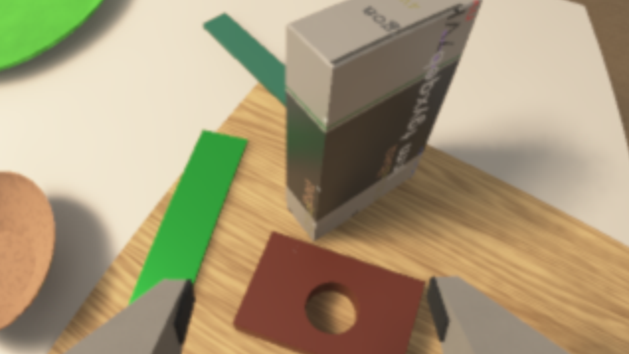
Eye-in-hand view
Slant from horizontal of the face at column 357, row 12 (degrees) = 0
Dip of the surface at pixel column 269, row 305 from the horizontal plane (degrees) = 0
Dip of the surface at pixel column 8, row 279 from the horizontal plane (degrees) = 0
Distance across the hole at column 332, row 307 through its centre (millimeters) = 27
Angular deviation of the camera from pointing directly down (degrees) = 32
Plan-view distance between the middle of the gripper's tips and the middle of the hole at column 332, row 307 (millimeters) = 29
